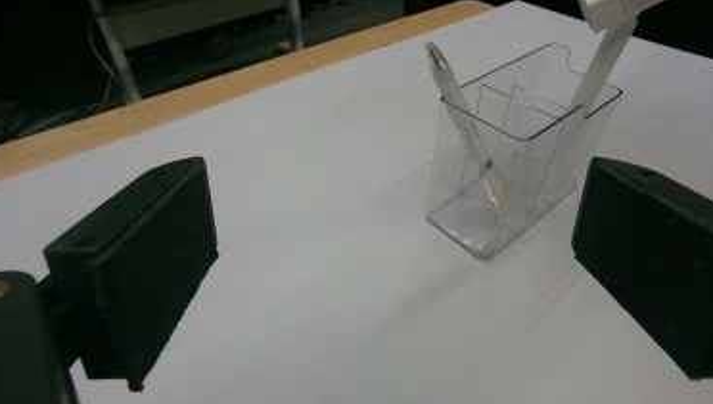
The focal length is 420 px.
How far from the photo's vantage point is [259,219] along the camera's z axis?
0.32 meters

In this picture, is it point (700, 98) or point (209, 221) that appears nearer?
point (209, 221)

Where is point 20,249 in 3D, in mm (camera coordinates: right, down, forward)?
(-242, 34, 303)

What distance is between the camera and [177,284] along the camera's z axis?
3.24 inches

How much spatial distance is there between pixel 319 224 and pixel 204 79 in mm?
1831

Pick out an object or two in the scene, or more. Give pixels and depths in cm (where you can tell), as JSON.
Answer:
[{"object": "white pen", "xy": [460, 125], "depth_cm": 24.2}, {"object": "clear two-compartment holder", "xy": [524, 157]}, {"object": "white stick", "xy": [598, 67], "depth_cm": 24.0}]

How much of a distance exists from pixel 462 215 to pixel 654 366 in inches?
5.42

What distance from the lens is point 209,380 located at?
0.23 m

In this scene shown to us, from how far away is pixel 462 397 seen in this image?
22.1 centimetres

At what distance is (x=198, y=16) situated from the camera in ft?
5.50

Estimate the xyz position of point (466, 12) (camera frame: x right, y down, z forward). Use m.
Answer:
(0.185, -0.319, 0.688)

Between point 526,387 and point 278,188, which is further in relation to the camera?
point 278,188

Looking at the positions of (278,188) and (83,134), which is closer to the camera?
(278,188)

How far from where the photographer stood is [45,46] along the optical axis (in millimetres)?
1567

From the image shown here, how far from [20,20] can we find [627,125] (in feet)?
6.28

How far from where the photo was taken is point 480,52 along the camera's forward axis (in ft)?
1.74

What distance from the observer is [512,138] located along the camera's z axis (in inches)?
8.59
